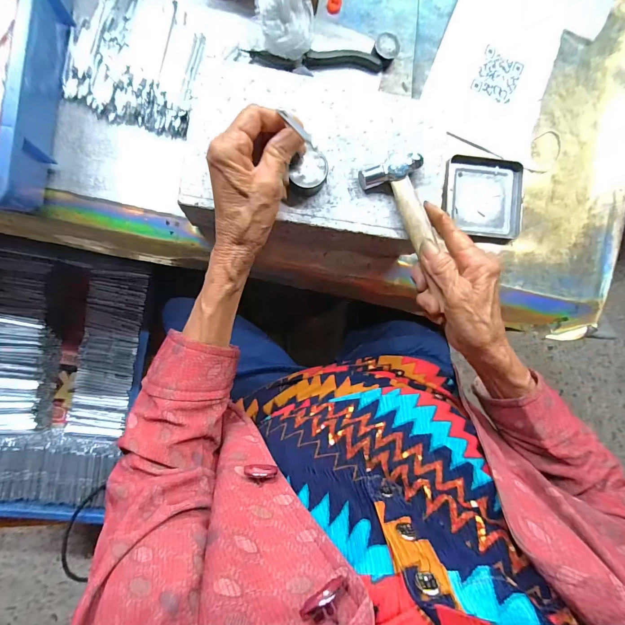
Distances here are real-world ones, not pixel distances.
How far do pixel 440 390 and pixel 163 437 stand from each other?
1.029 feet

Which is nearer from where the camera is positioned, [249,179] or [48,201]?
[249,179]

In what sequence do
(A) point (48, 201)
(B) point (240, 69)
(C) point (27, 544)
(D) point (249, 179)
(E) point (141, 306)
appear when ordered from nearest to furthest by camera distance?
(D) point (249, 179), (B) point (240, 69), (A) point (48, 201), (E) point (141, 306), (C) point (27, 544)

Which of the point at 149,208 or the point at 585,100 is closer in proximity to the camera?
the point at 149,208

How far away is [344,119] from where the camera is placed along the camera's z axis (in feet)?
1.063

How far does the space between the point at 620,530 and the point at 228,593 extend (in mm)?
260

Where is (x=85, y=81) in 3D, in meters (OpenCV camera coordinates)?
(-0.242, -0.246, 0.360)

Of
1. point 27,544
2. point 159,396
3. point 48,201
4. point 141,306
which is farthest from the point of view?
point 27,544

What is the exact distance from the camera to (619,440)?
103.7 centimetres

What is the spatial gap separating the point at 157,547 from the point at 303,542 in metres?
0.091

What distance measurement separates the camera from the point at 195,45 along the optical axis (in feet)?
1.205

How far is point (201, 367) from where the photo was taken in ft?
0.898

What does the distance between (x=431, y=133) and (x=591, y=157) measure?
0.867 feet

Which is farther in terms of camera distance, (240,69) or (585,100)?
(585,100)

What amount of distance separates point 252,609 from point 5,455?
1.945 feet

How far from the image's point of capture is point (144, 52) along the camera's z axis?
35.4 centimetres

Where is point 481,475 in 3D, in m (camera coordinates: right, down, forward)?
(0.122, 0.117, 0.242)

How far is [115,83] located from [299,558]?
46.6 cm

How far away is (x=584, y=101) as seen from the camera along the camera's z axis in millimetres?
448

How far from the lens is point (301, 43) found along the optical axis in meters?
0.373

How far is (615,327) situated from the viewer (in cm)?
106.7

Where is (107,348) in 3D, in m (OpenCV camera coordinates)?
(-0.346, 0.061, 0.571)

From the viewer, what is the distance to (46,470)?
55.1 centimetres
